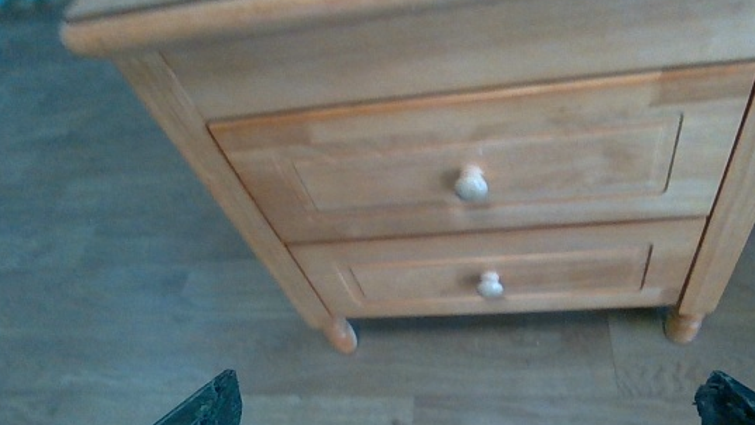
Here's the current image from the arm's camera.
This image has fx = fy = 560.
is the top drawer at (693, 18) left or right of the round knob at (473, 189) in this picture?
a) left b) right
b
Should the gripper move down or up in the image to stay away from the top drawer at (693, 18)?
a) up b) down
b
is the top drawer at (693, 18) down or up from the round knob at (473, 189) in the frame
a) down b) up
b
